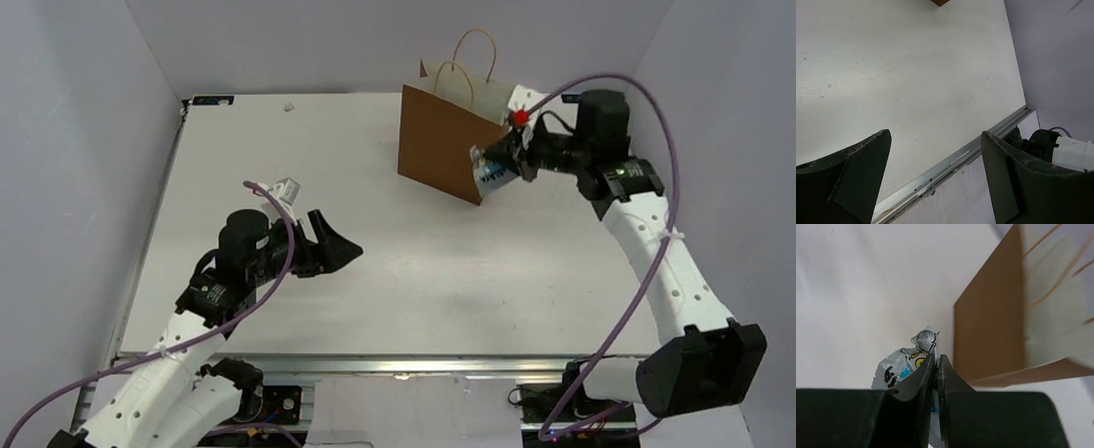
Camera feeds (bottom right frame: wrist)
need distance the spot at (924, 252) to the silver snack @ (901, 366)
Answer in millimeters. It comes to 474 millimeters.
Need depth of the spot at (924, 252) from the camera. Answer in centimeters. Estimated at 54.9 centimeters.
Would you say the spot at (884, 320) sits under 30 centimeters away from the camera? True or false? false
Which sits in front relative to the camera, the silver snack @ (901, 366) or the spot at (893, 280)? the silver snack @ (901, 366)
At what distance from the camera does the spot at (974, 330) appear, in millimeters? Roughly 325 millimeters.
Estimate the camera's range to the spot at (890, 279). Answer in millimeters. Its depth is about 489 millimeters.
